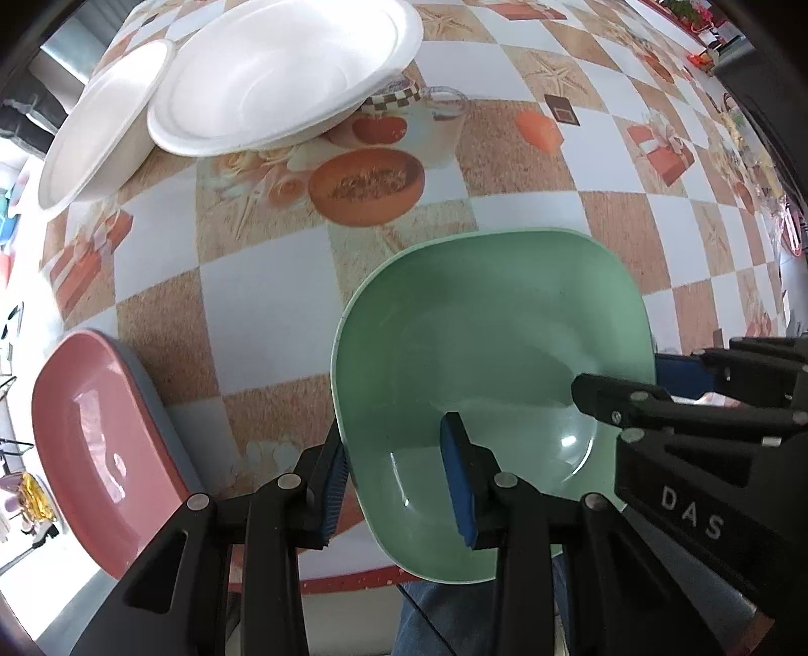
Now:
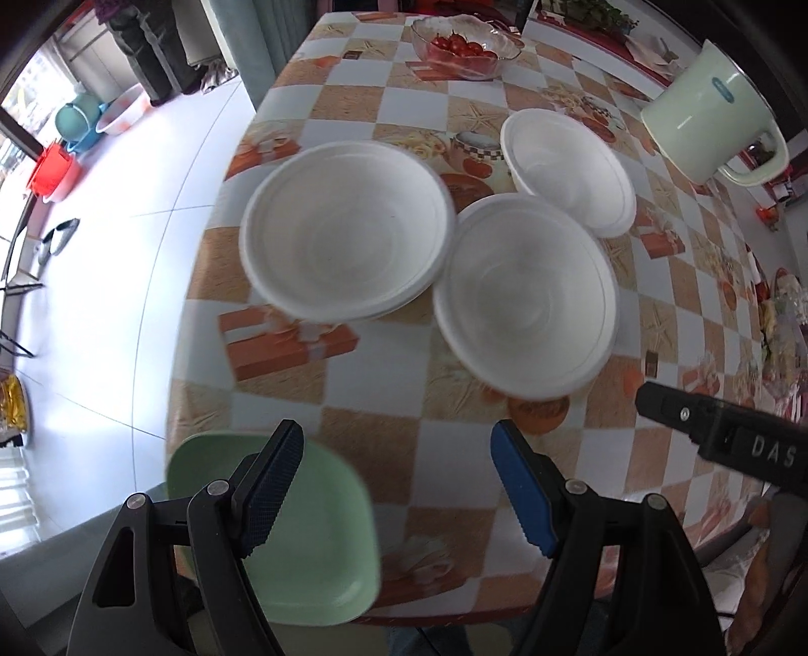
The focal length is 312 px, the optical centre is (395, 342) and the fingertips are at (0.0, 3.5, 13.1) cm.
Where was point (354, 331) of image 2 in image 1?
[129, 212]
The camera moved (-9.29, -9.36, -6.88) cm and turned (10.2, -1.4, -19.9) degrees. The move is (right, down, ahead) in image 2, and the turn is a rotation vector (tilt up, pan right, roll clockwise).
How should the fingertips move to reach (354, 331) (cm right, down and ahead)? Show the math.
In image 1: (129, 212)
Lens distortion: too large to triangulate
Depth: about 20.8 cm
Right of the camera = (x - centre x) * depth / focal length = (354 - 395) * 20.8 / 312 = -2.7 cm
Down from the camera = (y - centre y) * depth / focal length = (331 - 342) * 20.8 / 312 = -0.7 cm
Offset = (right, down, depth) - fingertips = (-2.7, -0.7, 20.8) - (0.0, 3.5, 13.1) = (-2.7, -4.2, 7.7) cm
Between the fingers? no
